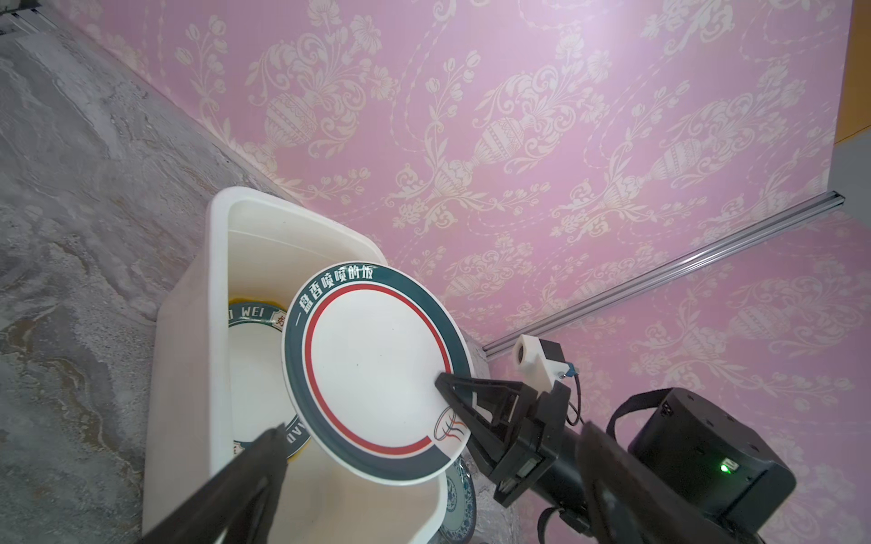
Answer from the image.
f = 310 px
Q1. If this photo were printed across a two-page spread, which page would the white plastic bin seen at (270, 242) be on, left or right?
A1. left

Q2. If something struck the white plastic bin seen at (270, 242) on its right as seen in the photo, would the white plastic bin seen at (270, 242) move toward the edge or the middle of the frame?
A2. the edge

